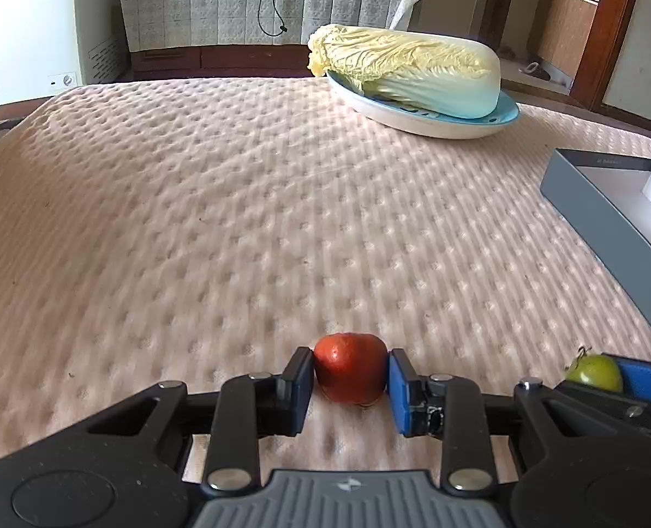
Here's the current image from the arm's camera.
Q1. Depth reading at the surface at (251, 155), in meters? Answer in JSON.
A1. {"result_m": 0.306}

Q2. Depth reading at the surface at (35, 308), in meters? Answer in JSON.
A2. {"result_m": 0.179}

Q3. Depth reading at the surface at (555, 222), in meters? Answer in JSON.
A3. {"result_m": 0.281}

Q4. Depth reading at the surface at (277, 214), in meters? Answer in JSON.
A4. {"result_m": 0.255}

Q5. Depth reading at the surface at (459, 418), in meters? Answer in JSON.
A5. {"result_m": 0.081}

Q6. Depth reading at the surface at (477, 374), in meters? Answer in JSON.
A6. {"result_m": 0.181}

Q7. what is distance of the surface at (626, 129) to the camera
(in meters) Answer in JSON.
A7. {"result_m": 2.120}

